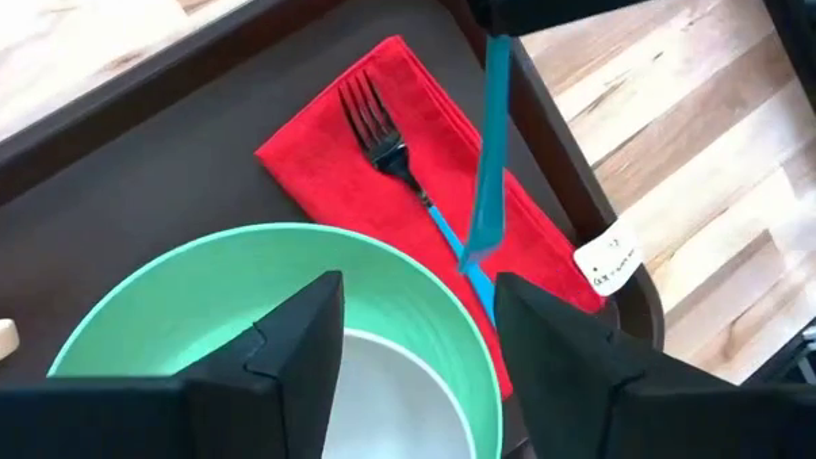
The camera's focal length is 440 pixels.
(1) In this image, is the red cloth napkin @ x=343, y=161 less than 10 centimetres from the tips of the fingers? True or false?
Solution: False.
